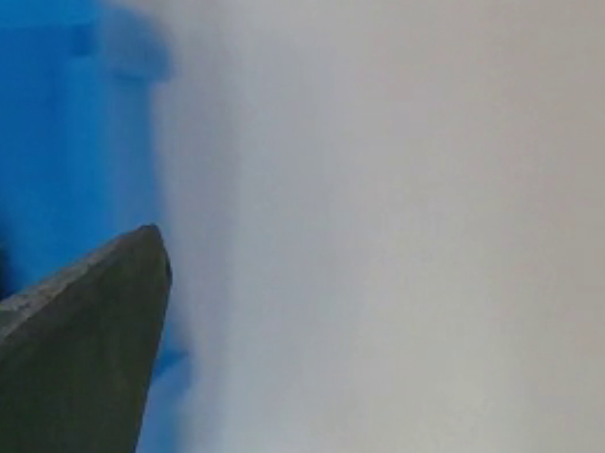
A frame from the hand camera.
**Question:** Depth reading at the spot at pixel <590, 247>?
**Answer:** I'd estimate 17.4 inches.

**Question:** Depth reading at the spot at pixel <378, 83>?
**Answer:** I'd estimate 17.6 inches.

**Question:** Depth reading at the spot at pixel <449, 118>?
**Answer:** I'd estimate 17.5 inches.

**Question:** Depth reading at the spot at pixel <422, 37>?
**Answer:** I'd estimate 17.4 inches.

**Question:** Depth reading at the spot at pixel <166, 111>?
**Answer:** I'd estimate 18.1 inches.

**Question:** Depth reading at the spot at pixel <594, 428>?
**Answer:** I'd estimate 17.6 inches.

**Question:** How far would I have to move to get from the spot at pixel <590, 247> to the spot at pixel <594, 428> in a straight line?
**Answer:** Close to 3.3 inches.

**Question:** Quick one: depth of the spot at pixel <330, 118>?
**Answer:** Roughly 17.7 inches from the viewpoint.

